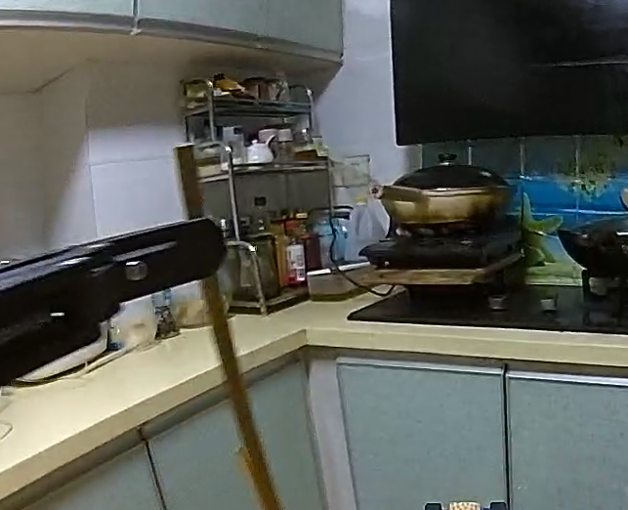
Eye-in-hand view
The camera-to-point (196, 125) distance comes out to 60in.
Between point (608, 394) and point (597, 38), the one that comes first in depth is point (608, 394).
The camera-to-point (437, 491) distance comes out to 45in.
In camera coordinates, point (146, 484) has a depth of 36in.
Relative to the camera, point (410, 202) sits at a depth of 50in.
